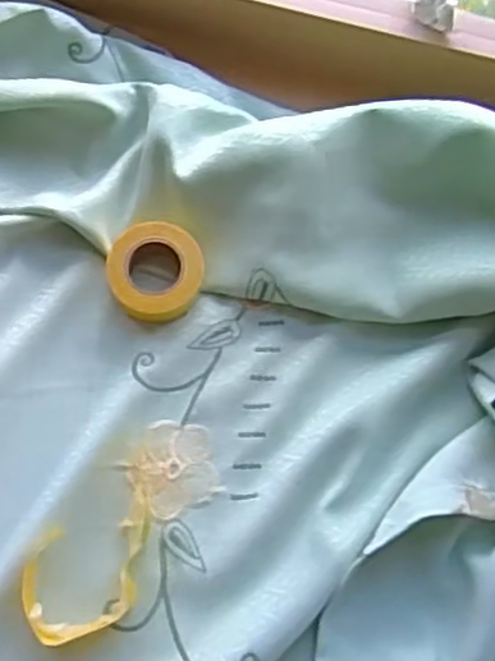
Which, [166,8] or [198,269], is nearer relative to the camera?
[198,269]

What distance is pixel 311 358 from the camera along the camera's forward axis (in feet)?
1.840

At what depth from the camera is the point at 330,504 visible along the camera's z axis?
52.4 centimetres

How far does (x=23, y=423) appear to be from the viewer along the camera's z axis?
0.529 meters

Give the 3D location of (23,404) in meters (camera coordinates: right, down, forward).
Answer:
(-0.153, 0.051, 0.533)

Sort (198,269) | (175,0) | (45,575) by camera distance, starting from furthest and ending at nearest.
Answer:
(175,0)
(198,269)
(45,575)

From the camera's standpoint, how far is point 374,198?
1.848 ft

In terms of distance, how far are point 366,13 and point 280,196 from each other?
0.163 meters

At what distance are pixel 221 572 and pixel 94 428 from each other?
122 mm

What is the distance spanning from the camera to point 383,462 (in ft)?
1.738

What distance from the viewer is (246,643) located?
48.7cm

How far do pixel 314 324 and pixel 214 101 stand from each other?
0.596 feet

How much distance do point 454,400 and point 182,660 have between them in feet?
0.798

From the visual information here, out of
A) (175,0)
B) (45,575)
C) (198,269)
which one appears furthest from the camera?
(175,0)

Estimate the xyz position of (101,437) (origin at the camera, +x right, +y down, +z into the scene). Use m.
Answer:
(-0.098, 0.071, 0.526)

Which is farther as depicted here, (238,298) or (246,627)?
(238,298)

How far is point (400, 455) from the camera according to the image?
20.98 inches

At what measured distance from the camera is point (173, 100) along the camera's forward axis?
0.574 metres

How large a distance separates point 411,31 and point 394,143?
10.4 cm

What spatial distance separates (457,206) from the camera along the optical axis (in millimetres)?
558

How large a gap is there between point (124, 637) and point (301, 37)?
1.478 feet

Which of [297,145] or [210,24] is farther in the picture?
[210,24]

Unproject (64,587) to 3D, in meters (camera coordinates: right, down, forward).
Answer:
(-0.114, 0.158, 0.491)
